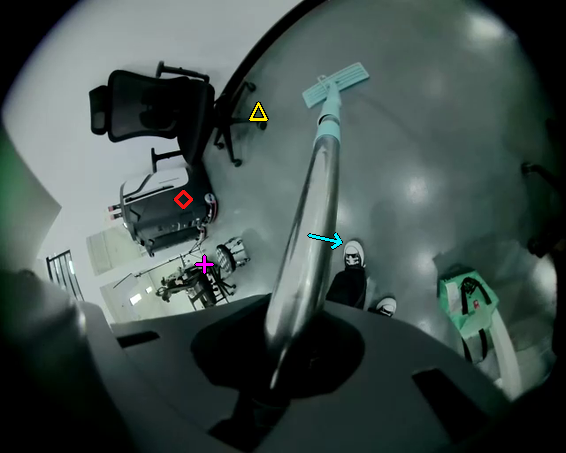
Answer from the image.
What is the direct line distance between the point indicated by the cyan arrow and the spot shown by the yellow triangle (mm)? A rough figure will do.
1065 millimeters.
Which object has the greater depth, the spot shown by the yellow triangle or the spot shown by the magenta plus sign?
The spot shown by the magenta plus sign.
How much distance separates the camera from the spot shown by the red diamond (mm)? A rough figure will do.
1284 millimeters.
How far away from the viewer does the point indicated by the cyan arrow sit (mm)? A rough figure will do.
709 millimeters.
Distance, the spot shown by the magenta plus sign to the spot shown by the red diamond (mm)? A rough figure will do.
1737 millimeters.
